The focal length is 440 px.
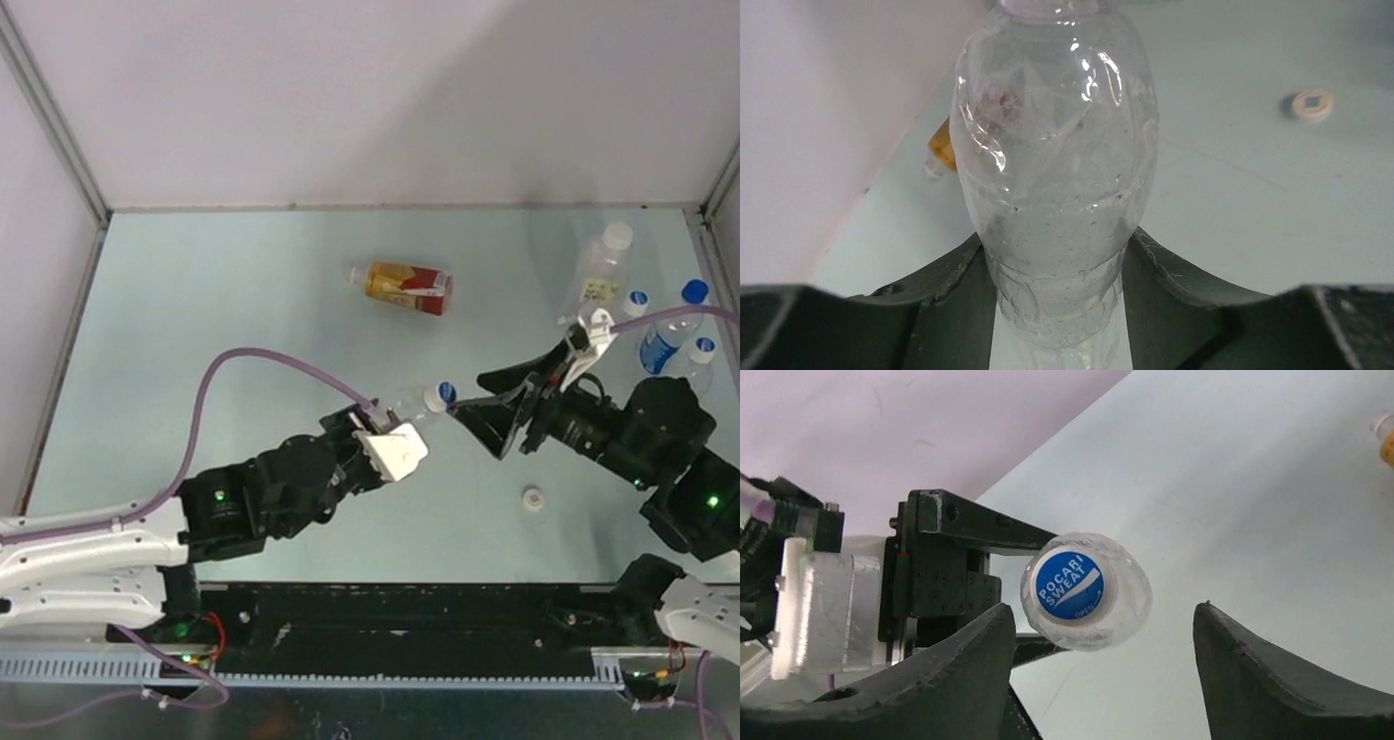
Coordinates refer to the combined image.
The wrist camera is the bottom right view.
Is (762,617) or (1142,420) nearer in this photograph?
(762,617)

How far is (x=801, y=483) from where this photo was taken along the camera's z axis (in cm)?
71.1

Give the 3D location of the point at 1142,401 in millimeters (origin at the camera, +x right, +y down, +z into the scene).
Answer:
(132, -267, 759)

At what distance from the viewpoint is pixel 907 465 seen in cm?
77.3

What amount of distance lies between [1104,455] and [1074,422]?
5.30 inches

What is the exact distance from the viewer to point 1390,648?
36.4cm

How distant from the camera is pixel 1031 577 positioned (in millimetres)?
159

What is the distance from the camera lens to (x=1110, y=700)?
0.46 meters

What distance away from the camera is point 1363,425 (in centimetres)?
51.7

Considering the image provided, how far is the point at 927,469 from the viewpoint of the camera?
0.79 m

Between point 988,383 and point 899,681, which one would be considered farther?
point 988,383

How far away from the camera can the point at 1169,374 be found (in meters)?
0.77

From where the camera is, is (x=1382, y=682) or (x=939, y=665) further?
(x=1382, y=682)

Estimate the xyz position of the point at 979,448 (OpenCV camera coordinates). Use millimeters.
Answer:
(-156, -193, 816)

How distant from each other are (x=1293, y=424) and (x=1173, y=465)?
171mm

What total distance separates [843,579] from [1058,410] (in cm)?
75.1

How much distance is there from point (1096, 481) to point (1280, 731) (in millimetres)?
632

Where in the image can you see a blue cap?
(1070, 585)
